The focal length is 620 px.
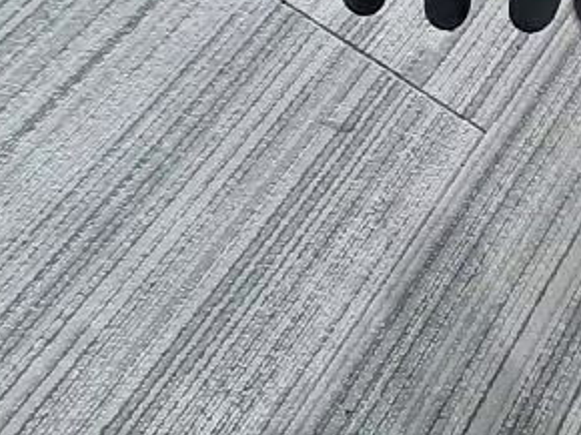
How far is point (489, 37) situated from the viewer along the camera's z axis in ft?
1.762

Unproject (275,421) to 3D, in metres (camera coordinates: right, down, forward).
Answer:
(-0.008, 0.146, 0.469)

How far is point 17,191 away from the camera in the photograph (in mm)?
528

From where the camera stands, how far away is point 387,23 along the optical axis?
1.794 feet

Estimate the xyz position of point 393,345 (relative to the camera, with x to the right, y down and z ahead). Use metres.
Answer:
(0.079, 0.097, 0.475)

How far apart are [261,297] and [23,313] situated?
169mm

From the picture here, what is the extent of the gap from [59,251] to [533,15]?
1.424ft

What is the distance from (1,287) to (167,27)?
242mm

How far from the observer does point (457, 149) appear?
511mm

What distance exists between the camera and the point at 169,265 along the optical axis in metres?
0.504

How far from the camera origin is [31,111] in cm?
54.4

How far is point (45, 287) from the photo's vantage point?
50.7 cm

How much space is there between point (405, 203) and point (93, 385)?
26.4cm

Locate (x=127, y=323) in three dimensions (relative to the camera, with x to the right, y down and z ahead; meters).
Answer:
(-0.115, 0.076, 0.496)

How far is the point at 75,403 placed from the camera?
48.4 centimetres

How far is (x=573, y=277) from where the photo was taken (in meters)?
0.476

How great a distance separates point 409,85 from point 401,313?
0.644ft

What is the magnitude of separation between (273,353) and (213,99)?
0.699ft
